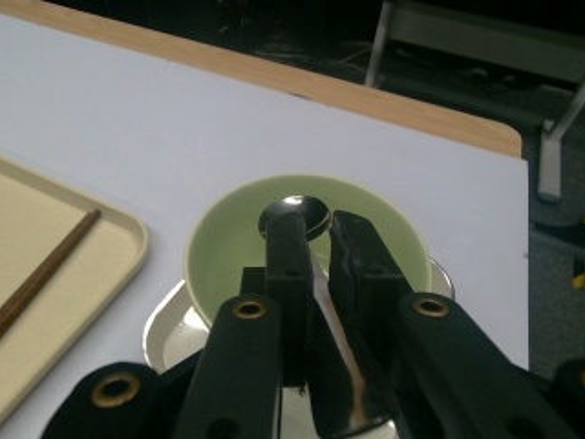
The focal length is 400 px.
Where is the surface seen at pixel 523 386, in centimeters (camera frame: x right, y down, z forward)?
(3.0, 2.2, 5.3)

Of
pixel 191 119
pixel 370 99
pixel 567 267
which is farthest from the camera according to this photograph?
pixel 567 267

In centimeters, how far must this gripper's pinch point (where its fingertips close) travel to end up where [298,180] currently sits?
12.9

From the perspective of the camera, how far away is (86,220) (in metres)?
0.277

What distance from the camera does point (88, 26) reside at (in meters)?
0.550

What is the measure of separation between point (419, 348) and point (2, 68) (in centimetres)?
52.9

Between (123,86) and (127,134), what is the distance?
8.6 centimetres

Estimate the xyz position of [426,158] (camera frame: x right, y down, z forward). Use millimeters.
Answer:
(124, -57, 372)

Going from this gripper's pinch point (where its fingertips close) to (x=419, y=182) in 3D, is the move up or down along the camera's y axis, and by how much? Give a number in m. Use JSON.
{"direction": "up", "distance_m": 0.039}

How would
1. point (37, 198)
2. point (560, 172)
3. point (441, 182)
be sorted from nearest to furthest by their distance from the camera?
point (37, 198) → point (441, 182) → point (560, 172)

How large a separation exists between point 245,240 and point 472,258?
0.559 feet

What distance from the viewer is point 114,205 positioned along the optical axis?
281mm

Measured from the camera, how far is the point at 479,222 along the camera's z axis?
0.321 m

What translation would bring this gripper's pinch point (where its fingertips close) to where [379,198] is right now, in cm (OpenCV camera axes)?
(4.4, -1.9, 11.8)

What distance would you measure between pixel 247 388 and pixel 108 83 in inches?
17.60

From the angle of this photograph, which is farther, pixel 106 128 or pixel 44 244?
pixel 106 128

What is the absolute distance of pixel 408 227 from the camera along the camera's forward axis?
217 mm

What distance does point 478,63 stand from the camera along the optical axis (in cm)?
185.9

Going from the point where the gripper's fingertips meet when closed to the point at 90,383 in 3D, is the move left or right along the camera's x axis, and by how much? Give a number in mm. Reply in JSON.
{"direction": "left", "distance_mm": 35}

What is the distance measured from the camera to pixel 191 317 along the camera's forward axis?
0.242 metres

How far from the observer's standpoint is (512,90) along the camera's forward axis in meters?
1.835

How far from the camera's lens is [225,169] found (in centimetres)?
34.0

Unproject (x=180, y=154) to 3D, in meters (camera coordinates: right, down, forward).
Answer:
(-0.100, -0.057, 0.349)

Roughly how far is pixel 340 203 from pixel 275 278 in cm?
17.2

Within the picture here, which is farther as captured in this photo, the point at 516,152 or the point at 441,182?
the point at 516,152

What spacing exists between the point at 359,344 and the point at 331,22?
6.439 feet
